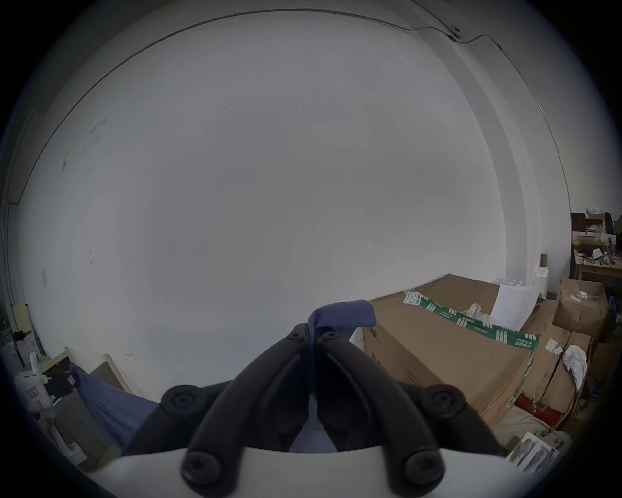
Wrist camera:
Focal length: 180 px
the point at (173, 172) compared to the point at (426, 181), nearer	The point at (173, 172).
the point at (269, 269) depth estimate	66 centimeters.
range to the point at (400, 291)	75 centimeters.
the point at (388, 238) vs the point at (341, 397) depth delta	66 centimeters.
